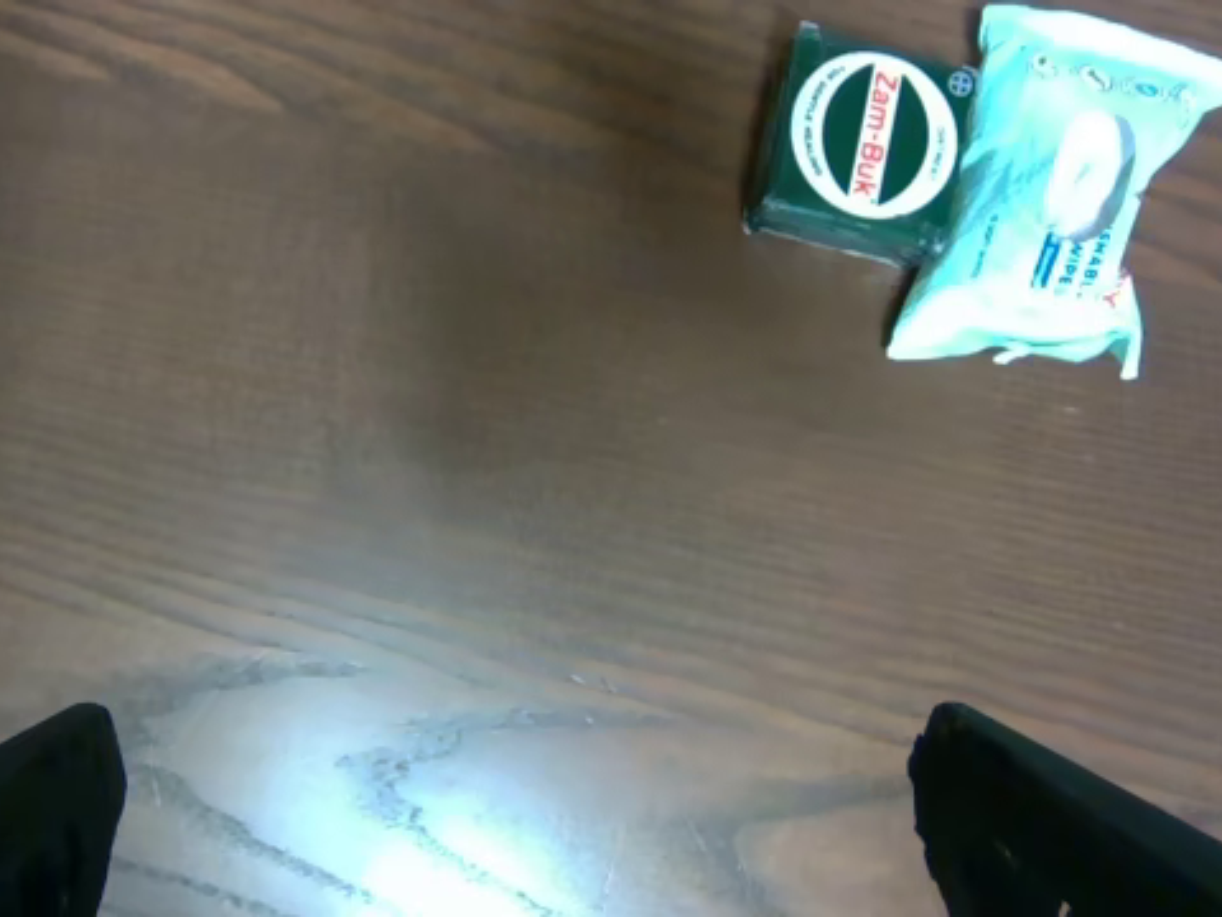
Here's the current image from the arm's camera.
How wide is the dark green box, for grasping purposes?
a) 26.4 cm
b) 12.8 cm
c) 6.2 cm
c)
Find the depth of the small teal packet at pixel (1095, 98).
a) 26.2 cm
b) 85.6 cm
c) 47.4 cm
a)
